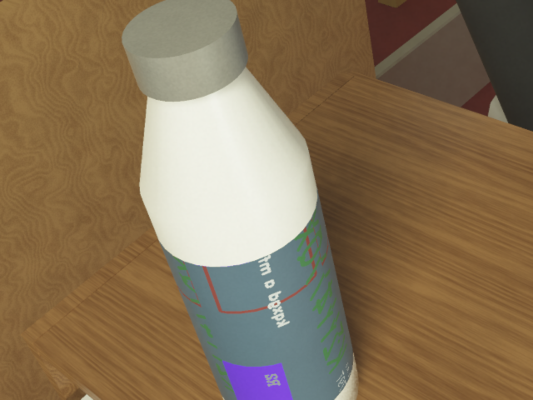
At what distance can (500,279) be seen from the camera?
0.336 m

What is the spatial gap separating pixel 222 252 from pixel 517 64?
16.97 inches

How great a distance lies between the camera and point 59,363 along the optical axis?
1.150 feet

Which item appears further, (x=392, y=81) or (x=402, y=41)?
(x=402, y=41)

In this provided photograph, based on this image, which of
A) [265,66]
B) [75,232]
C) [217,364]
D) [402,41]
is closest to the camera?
[217,364]

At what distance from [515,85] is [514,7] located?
0.230ft

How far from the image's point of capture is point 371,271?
353 millimetres

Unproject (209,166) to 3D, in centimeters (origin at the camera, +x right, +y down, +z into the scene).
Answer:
(-1.5, -0.9, 22.3)

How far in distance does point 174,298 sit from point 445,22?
61.49 inches

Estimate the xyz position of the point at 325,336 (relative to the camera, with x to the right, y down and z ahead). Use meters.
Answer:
(0.019, 0.043, 0.274)

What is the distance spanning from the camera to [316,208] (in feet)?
0.821

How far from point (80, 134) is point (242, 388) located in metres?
0.543

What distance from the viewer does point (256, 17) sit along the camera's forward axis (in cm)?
88.2

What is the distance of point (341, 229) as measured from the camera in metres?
0.374

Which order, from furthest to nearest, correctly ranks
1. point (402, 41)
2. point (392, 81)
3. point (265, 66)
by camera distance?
point (402, 41)
point (392, 81)
point (265, 66)

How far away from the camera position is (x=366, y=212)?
379mm

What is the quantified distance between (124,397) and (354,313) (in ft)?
0.311

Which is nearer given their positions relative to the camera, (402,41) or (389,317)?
(389,317)

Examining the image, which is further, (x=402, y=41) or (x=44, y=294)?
(x=402, y=41)

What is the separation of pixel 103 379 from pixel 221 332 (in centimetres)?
9.8

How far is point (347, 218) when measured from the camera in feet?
1.242

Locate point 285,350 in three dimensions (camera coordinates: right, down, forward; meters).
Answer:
(0.006, 0.046, 0.266)

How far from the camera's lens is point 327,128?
0.429 metres
